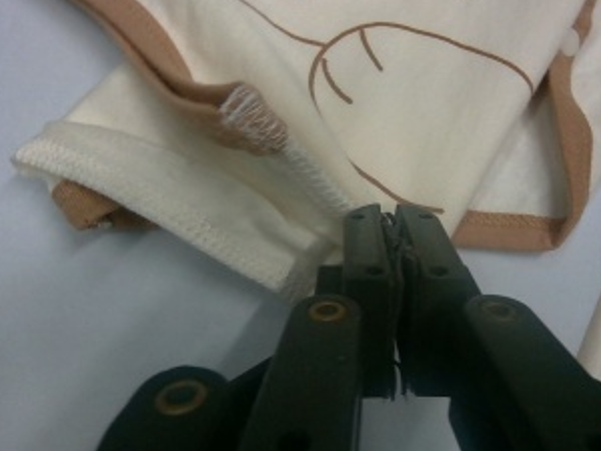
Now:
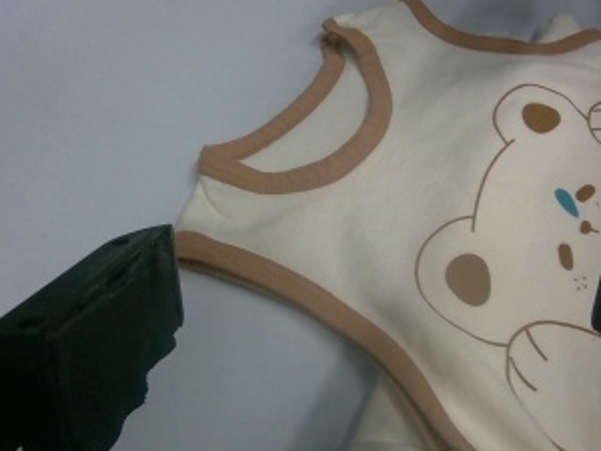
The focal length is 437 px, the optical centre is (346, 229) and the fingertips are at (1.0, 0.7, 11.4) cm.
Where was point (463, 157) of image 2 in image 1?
out of view
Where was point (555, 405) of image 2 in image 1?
[375, 126]
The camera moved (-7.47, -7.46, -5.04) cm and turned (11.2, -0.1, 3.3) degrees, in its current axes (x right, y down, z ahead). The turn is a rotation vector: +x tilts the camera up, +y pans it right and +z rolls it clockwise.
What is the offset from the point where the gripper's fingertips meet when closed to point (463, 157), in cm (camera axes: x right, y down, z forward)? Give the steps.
Same point in image 1: out of view, so can't triangulate
Depth by eye ≈ 22.7 cm
Right of the camera = (x − centre x) × depth / focal length = (463 − 346) × 22.7 / 437 = 6.1 cm
Down from the camera = (y − centre y) × depth / focal length = (157 − 229) × 22.7 / 437 = -3.7 cm
Offset = (right, down, depth) − fingertips = (6.1, -3.7, 22.7) − (1.0, 0.7, 11.4) = (5.1, -4.4, 11.3) cm
Would the fingertips close on that exact spot? no
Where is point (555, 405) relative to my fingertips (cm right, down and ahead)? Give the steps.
Same point in image 1: (375, 126)
Lens distortion: small
Corrected for the turn = (375, 126) rotated by (-11.2, 0.1, -3.3) degrees = (372, 212)
Shift in y = 212 − 405 = -193 px
Pixels from centre = 212 − 229 = -17 px
Depth = (focal length × move down − pixels from centre × move ahead) / shift = (437 × (-7.46) − (-17) × (-5.04)) / (-193) = (-3260.02 − 85.68) / (-193) = -3345.7 / (-193) = 17.3 cm
Right of the camera = (x − centre x) × depth / focal length = (555 − 346) × 17.3 / 437 = 8.3 cm
Down from the camera = (y − centre y) × depth / focal length = (405 − 229) × 17.3 / 437 = 7.0 cm
Offset = (right, down, depth) − fingertips = (8.3, 7.0, 17.3) − (1.0, 0.7, 11.4) = (7.3, 6.3, 5.9) cm
Would the fingertips close on that exact spot? no
